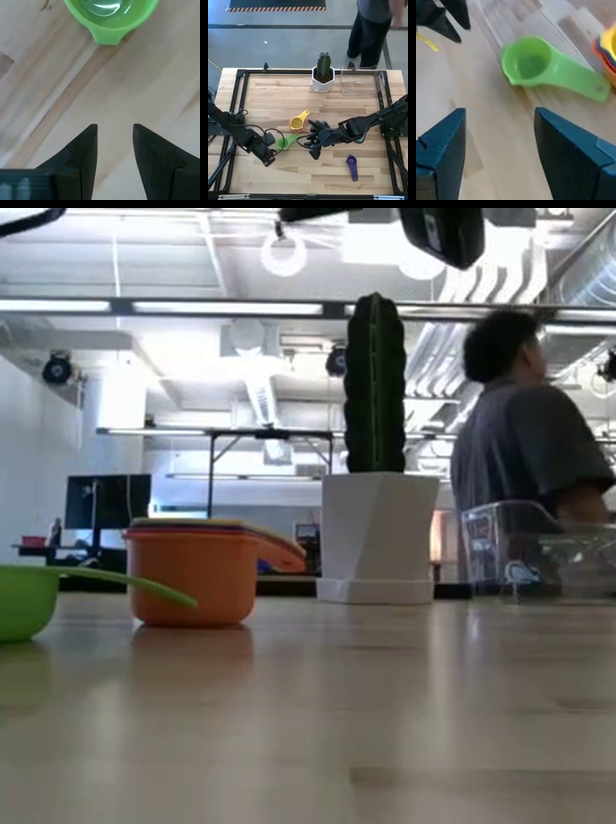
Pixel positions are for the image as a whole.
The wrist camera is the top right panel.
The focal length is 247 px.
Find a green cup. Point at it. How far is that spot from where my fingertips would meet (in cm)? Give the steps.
Where the fingertips would meet: at (504, 118), depth ~ 10.9 cm
Green cup: at (551, 71), depth ~ 30.2 cm
Forward = object depth - fingertip depth = 30.2 - 10.9 = 19.3 cm
Right of the fingertips ~ 7.6 cm
Down from the fingertips ~ -2.4 cm
Straight-line distance = sqrt(forward**2 + right**2 + down**2) = sqrt(19.3**2 + 7.6**2 + (-2.4)**2) = 20.9 cm
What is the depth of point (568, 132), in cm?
7.9
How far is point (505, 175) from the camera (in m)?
0.301
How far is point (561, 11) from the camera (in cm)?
36.0
